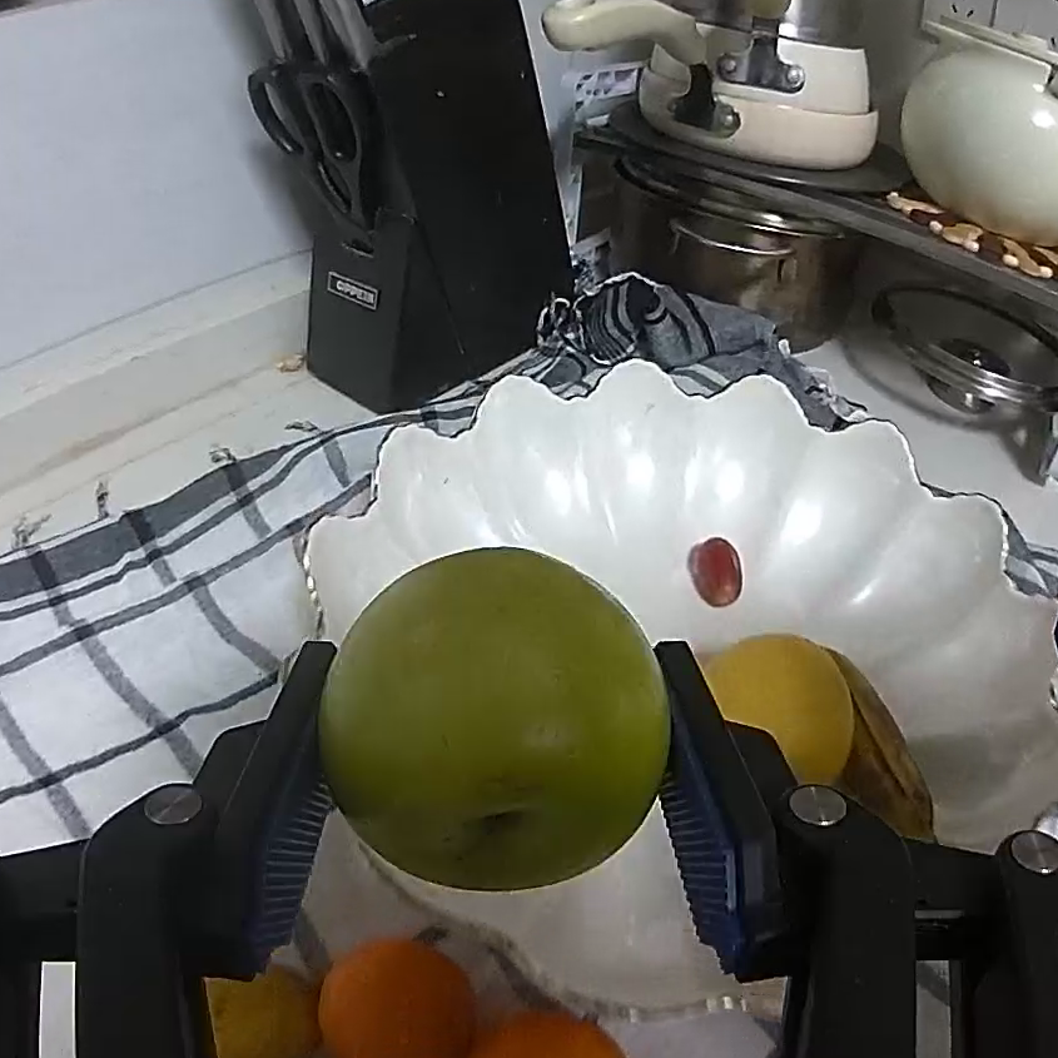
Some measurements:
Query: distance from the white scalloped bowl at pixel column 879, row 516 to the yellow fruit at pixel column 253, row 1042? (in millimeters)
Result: 319 millimeters
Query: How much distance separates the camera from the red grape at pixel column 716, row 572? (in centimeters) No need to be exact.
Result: It's roughly 32 centimeters from the lens.
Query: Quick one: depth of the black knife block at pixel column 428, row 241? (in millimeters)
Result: About 385 millimeters.
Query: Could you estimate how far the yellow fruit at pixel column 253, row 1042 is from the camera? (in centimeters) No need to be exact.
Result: The camera is 16 centimeters from the yellow fruit at pixel column 253, row 1042.
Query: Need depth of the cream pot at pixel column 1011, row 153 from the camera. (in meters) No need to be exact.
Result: Approximately 0.36 meters.
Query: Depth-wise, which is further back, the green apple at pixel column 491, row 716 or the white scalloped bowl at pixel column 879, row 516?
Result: The white scalloped bowl is further away.
